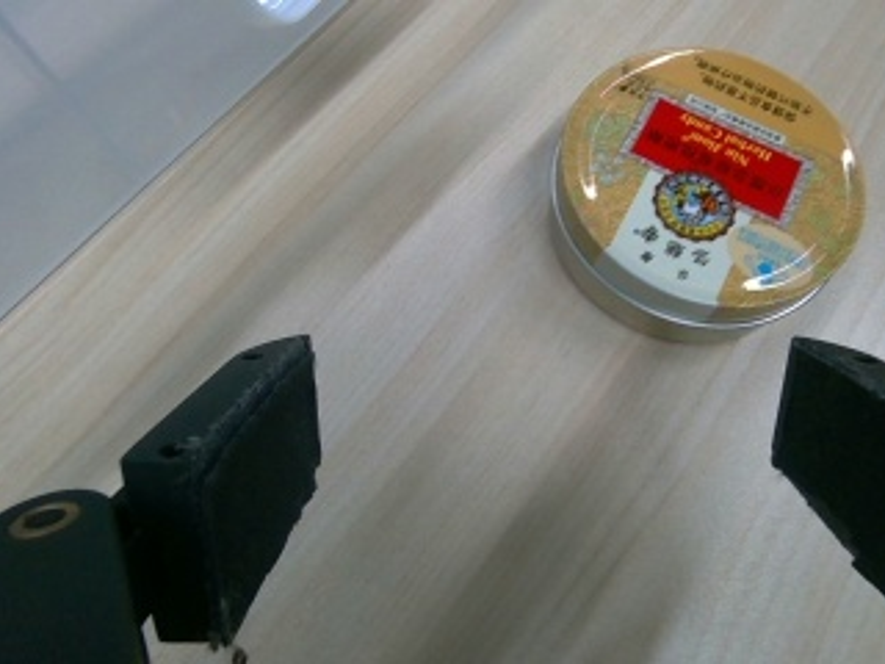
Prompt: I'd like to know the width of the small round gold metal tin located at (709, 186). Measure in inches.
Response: 2.7

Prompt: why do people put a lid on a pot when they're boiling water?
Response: it traps the heat so the water boils faster.

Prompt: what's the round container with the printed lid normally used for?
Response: holding herbal candy

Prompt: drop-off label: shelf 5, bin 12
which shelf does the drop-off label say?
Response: shelf 5

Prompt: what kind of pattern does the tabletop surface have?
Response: pale wood grain

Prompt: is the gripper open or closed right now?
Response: the gripper is open, with its two jaws spread well apart.

